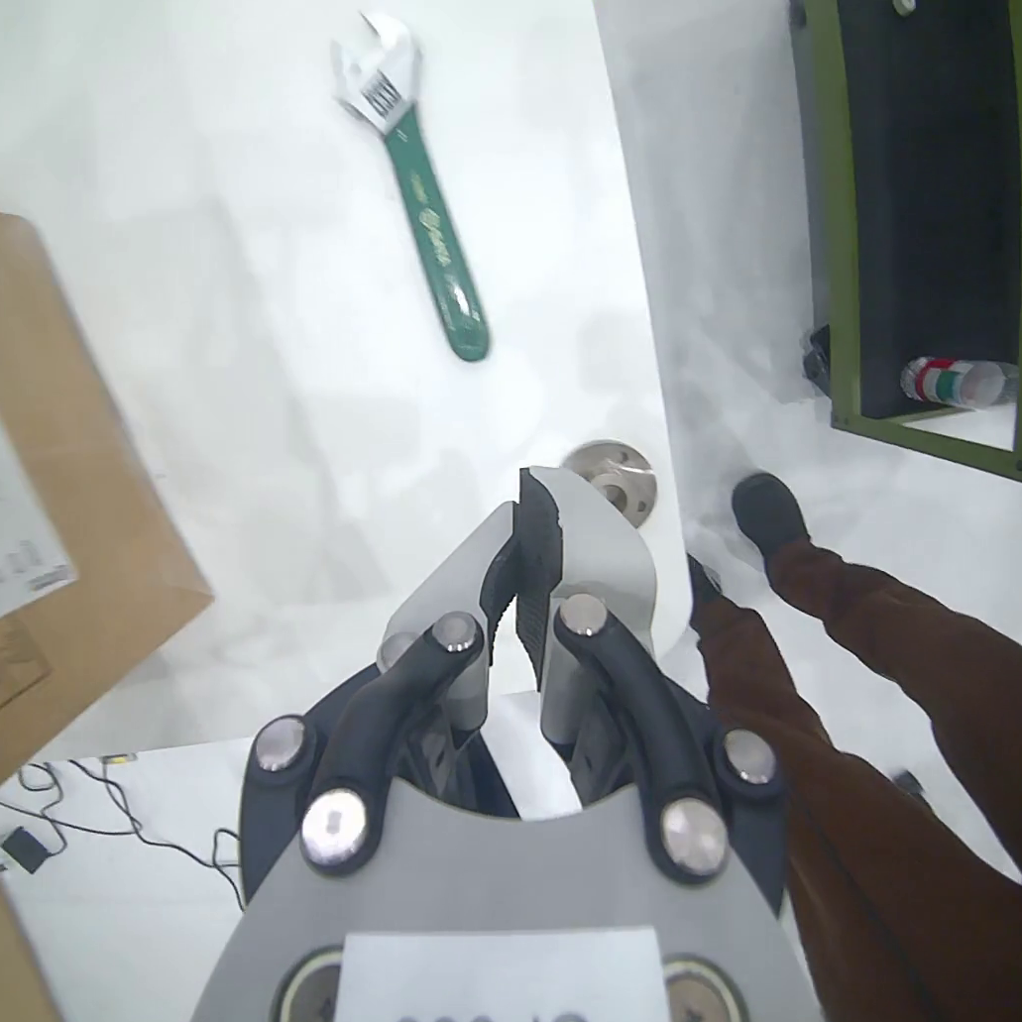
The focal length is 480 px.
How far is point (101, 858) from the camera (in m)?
1.282
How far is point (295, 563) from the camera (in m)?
0.289
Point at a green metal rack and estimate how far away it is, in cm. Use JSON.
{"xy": [902, 248], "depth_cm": 63.6}
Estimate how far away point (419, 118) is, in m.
0.208
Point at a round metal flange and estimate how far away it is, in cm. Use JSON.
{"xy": [614, 479], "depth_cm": 24.0}
